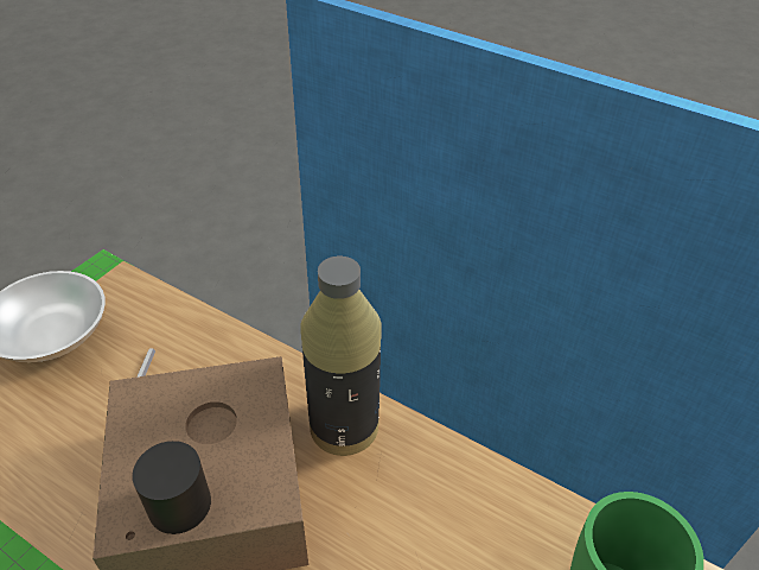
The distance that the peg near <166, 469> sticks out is 46 millimetres.
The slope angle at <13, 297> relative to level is 58 degrees.
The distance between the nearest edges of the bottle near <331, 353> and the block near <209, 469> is 16 millimetres.
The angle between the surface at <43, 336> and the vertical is 90 degrees.
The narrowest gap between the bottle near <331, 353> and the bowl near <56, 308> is 223 millimetres.
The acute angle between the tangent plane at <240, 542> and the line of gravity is 0 degrees.
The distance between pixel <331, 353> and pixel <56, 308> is 359 millimetres.
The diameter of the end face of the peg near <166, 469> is 43 millimetres.
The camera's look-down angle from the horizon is 44 degrees.
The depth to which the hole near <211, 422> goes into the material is 7 millimetres.
